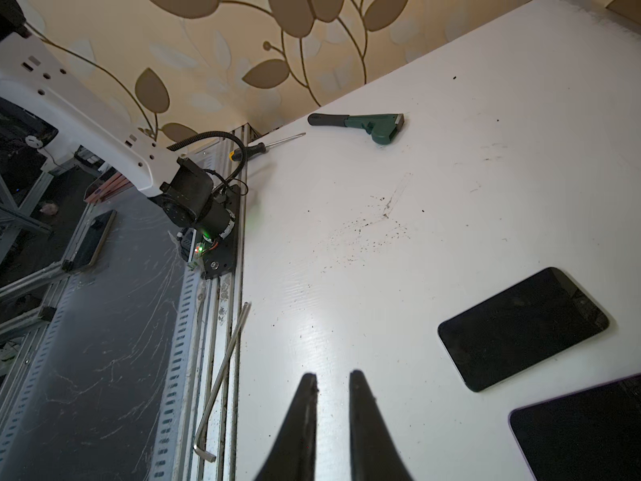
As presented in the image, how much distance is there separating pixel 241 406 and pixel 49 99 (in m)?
0.408

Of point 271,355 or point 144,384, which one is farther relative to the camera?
point 144,384

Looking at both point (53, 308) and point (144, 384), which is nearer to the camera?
point (144, 384)

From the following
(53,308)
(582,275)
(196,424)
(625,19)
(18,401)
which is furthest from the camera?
(53,308)

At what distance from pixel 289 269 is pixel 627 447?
1.289ft

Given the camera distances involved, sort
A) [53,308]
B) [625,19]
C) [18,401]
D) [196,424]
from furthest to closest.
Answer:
[53,308] > [18,401] > [625,19] > [196,424]

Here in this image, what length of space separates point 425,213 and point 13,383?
0.861 metres

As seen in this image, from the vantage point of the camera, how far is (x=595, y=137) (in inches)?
13.35

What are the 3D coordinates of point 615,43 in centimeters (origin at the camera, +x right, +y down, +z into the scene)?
(46.1, -28.8, 39.2)

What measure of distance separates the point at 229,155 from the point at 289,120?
0.190 meters

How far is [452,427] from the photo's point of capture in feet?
0.873

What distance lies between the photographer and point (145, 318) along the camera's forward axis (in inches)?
20.44

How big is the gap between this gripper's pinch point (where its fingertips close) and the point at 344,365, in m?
0.261

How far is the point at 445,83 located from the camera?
0.498 metres

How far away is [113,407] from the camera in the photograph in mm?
450

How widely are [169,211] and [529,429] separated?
0.507 meters

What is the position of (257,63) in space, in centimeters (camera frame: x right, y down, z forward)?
(-14.2, -37.7, 61.0)

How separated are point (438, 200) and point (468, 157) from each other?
8.4cm

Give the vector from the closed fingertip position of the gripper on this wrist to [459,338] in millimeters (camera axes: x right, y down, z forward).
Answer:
(151, 53, 199)

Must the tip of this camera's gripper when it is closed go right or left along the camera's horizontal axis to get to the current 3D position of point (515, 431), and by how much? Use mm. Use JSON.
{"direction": "right", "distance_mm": 175}

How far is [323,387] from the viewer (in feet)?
1.098

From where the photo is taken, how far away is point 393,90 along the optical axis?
21.57 inches

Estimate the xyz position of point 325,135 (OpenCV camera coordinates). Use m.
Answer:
(0.014, -0.210, 0.568)

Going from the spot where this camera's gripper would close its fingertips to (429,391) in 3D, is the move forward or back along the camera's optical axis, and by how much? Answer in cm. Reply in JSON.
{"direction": "forward", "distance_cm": 19.3}

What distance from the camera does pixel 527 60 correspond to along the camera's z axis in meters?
0.446

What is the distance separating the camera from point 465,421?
0.869 ft

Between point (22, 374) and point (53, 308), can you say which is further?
point (53, 308)
